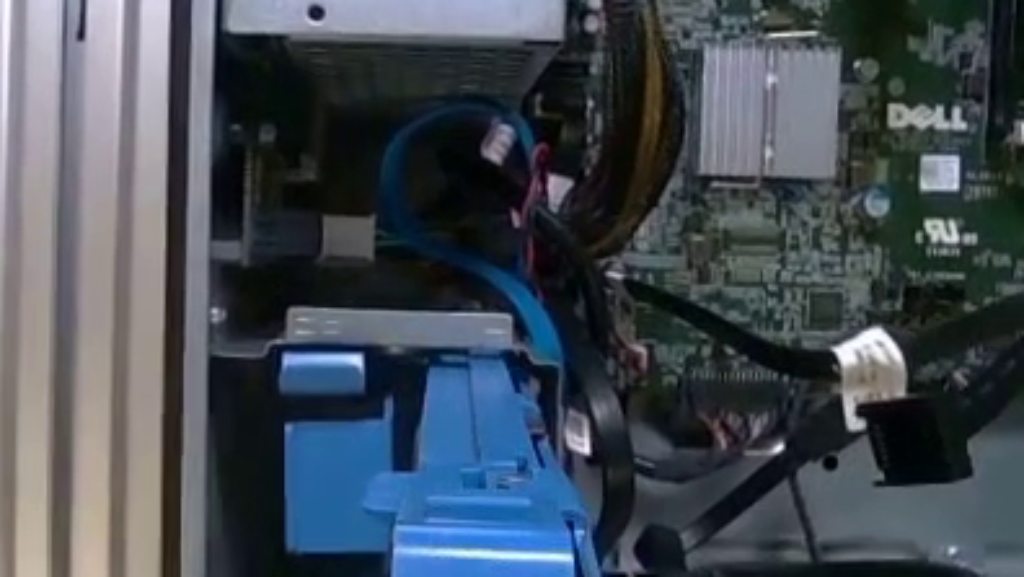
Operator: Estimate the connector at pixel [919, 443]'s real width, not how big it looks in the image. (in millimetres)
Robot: approx. 15 mm
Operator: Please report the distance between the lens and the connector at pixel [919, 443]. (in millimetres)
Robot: approx. 162 mm
